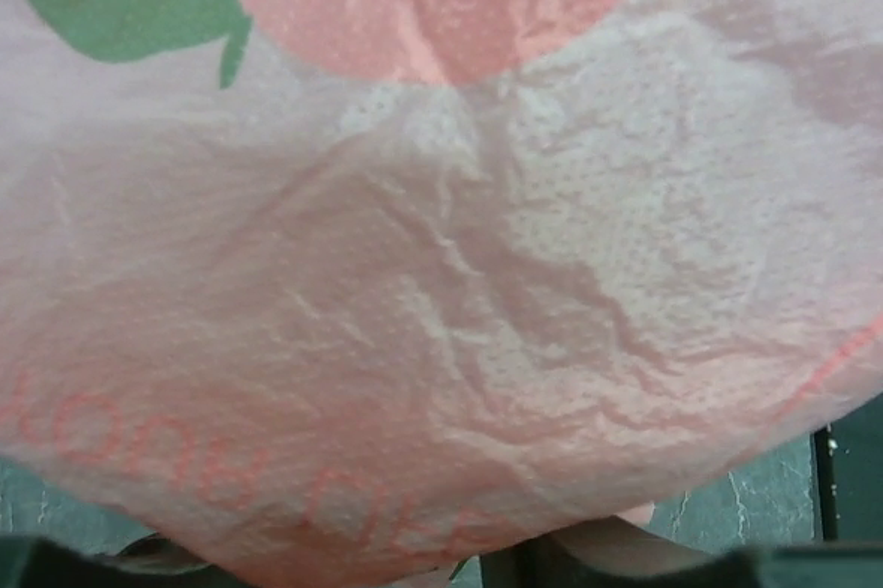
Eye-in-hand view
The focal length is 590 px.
> Locate the bag and estimate the distance from the camera (m). Answer NOT_FOUND if you can't see it.
<404, 299>, 0.06 meters
